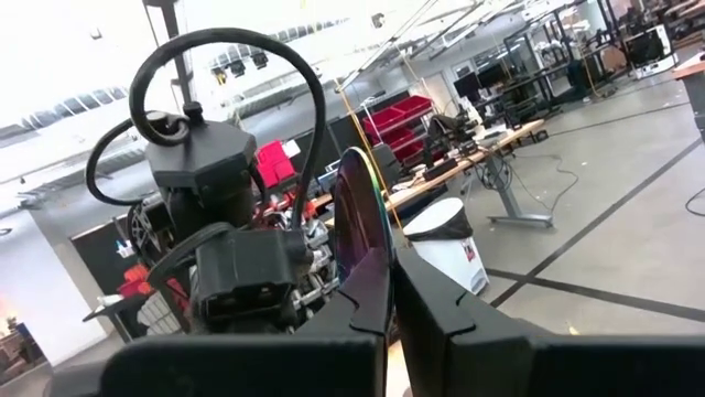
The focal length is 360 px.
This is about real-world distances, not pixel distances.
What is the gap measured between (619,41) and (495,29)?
6.030 ft

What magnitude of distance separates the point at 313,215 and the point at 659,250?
199.7 centimetres

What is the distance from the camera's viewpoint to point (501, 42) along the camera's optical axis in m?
5.316

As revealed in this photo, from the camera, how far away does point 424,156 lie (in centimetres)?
299.3

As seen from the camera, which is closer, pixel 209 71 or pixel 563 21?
pixel 209 71

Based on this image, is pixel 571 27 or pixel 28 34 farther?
pixel 571 27

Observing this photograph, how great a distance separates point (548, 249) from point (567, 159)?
6.540 ft

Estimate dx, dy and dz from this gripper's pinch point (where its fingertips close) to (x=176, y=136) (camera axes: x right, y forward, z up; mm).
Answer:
(-124, 117, 60)

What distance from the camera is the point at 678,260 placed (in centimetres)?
180.1

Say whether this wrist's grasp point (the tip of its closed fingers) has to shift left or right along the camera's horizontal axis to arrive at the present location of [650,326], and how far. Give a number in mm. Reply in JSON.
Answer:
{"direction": "right", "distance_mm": 1249}

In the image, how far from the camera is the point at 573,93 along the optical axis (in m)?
5.369

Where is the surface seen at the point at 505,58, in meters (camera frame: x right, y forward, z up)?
(2.245, 5.269, 2.106)

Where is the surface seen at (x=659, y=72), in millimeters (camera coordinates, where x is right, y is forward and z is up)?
(4495, 5197, 1890)

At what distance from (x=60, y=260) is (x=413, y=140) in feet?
15.650

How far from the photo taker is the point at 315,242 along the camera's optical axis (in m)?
2.284

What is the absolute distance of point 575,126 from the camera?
16.599 feet

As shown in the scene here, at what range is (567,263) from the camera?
222.3 centimetres

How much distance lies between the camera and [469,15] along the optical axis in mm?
5249

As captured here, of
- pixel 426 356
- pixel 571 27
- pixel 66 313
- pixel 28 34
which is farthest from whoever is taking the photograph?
pixel 571 27

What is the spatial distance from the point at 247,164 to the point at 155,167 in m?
0.051

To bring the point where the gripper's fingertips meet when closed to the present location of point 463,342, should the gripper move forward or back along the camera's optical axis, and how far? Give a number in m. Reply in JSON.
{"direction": "back", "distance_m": 0.055}

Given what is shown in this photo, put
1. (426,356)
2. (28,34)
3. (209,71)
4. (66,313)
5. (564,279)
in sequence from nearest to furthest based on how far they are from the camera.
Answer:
1. (426,356)
2. (564,279)
3. (28,34)
4. (209,71)
5. (66,313)

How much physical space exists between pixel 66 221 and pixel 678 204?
20.085 ft

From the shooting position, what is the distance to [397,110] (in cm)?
519.5

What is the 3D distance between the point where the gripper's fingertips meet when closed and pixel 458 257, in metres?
2.259

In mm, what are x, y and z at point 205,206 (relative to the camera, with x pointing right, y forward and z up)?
(-90, 216, -4)

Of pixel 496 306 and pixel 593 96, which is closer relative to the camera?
pixel 496 306
